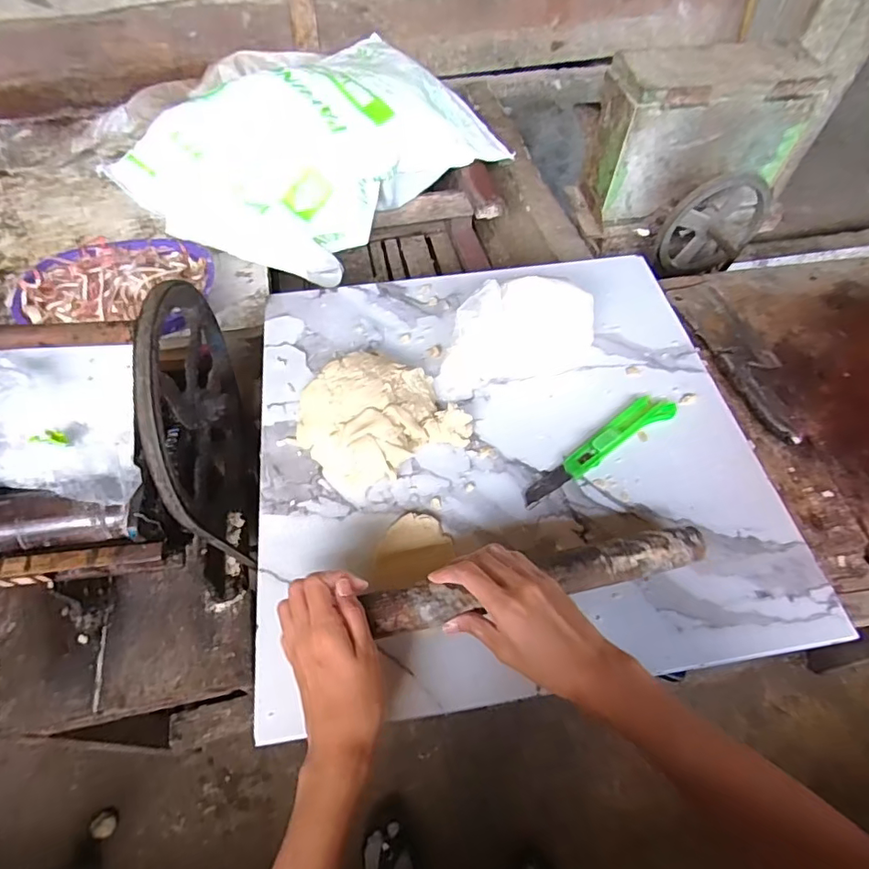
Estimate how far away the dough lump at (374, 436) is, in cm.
53.6
